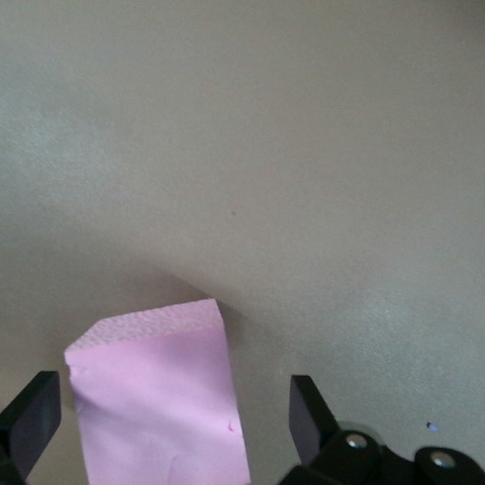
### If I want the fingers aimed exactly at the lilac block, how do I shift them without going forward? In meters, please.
Left by 0.007 metres; up by 0.013 metres.

